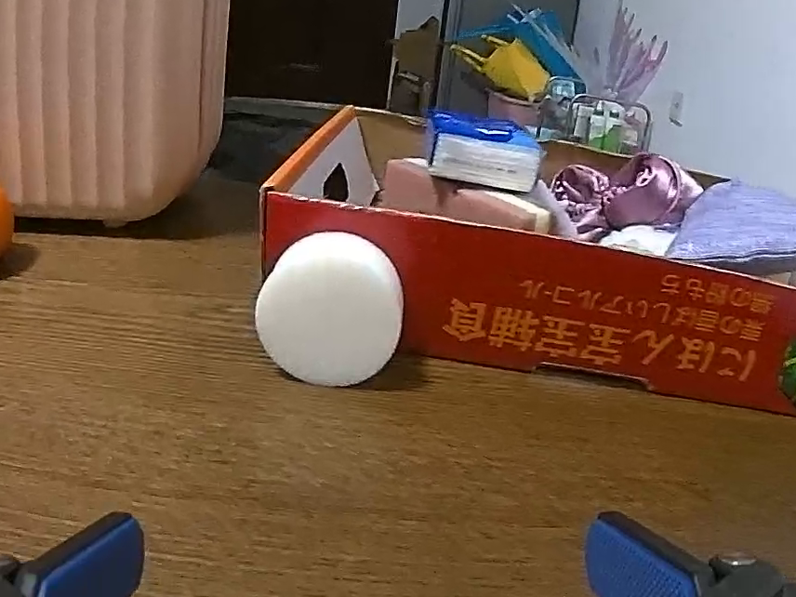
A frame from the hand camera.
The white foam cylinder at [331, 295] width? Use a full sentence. The true width of the white foam cylinder at [331, 295] is 6.0cm.
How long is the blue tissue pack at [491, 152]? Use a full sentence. In the real world, the longest dimension of the blue tissue pack at [491, 152] is about 5.7cm.
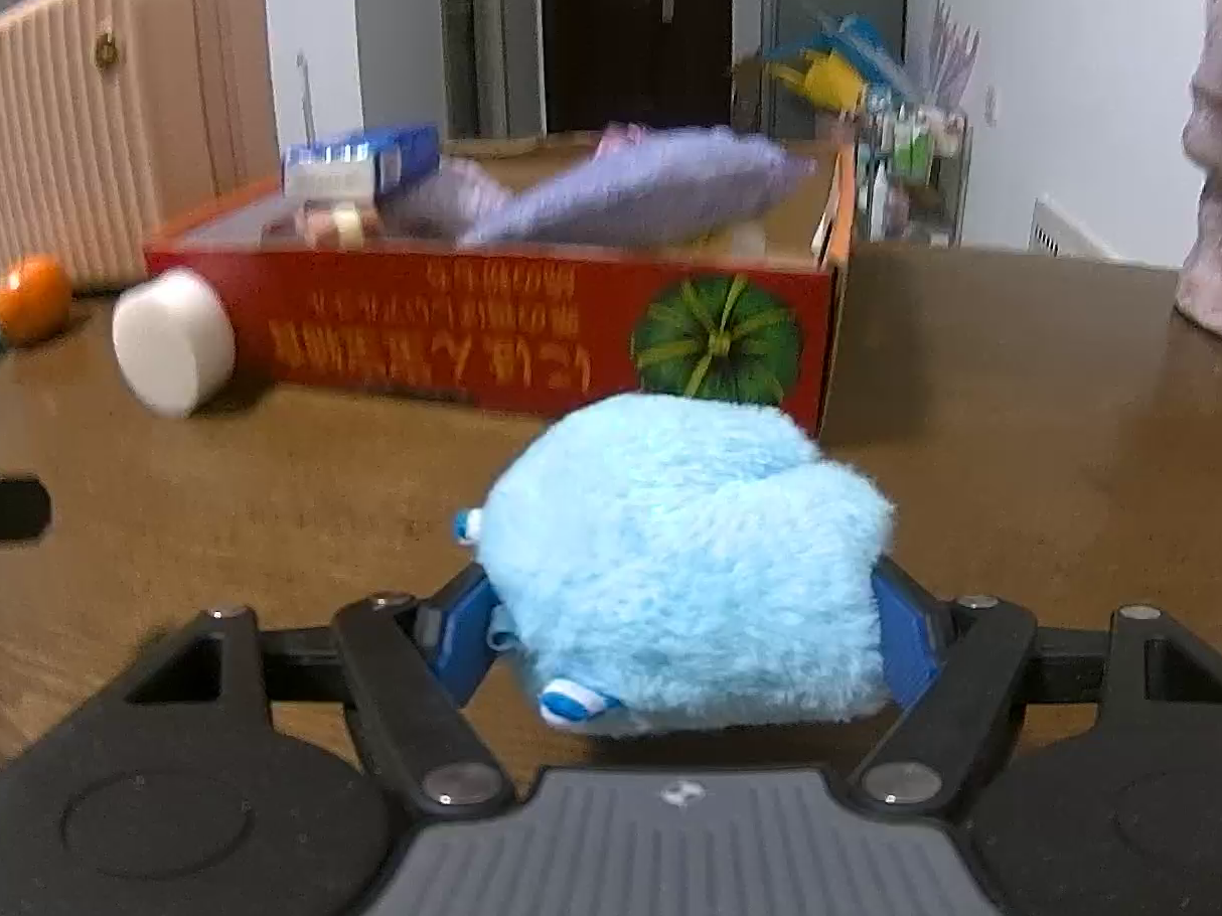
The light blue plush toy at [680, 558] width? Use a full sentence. The true width of the light blue plush toy at [680, 558] is 6.9cm.
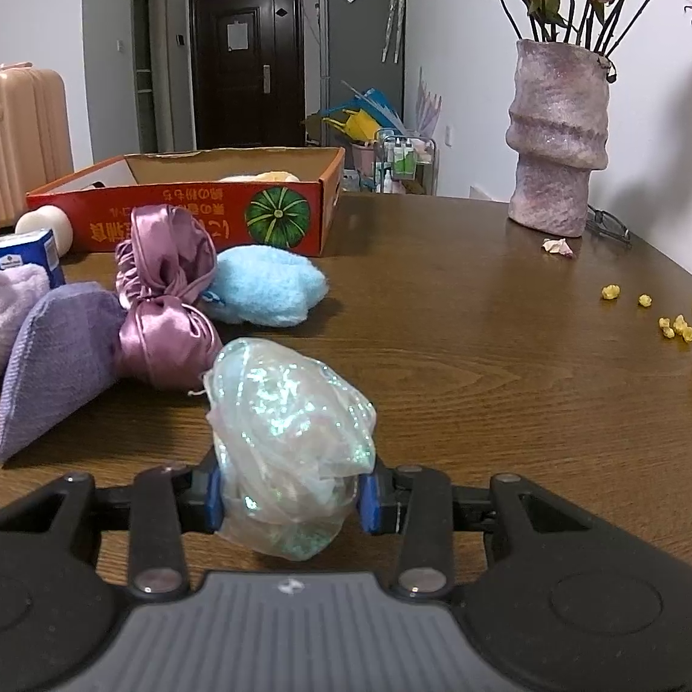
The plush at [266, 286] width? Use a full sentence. The true width of the plush at [266, 286] is 7.8cm.
